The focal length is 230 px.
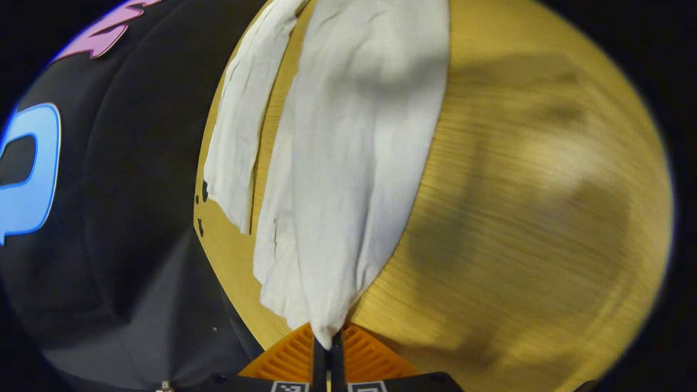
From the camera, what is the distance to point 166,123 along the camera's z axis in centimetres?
37.2

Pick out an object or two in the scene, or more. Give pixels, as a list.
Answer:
- light wooden table (531,208)

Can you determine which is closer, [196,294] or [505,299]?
[505,299]

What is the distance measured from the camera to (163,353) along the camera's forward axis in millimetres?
286

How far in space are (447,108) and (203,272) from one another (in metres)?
0.656

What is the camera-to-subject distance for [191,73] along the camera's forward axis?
1.202ft

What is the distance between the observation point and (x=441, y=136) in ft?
0.293

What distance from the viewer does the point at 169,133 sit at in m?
0.389

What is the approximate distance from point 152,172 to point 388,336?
1.847 ft

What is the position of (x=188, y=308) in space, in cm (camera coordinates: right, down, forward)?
(-41.2, 32.0, 41.6)

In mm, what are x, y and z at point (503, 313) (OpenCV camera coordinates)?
(63, 49, 63)

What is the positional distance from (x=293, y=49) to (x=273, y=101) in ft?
0.238

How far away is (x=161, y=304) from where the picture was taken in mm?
370

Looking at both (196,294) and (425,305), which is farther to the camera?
(196,294)

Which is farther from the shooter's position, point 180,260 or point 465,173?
point 180,260

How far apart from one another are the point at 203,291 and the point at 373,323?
1.891 ft

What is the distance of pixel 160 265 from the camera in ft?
1.364

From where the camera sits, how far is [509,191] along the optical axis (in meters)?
0.069
